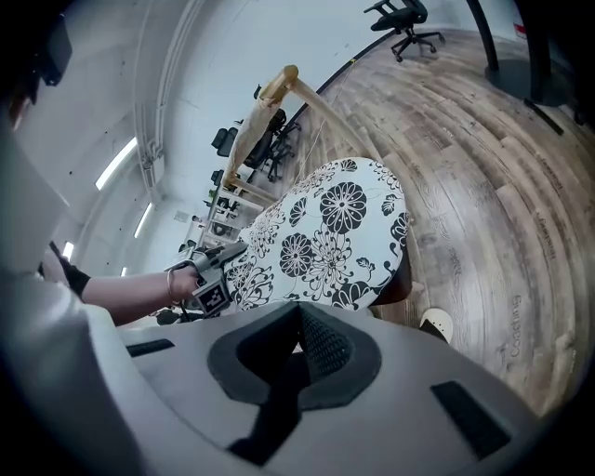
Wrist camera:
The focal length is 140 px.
**Question:** Is the spot at column 208, row 310 more remote from the camera than the spot at column 225, row 271? (Y/N)
**Answer:** N.

**Question:** the depth at the spot at column 185, row 292 in cm?
**Answer:** 20.3 centimeters.

**Question:** i need the depth for the spot at column 207, row 303
(Unit: cm)
**Answer:** 20.2 centimeters.

**Question:** distance between the spot at column 220, row 261 and the spot at column 366, row 140 in cm?
**Answer:** 116.7 centimeters.

**Question:** Tell me the distance from the camera to the spot at column 366, row 140. (Unit: cm)
**Answer:** 87.5 centimeters.

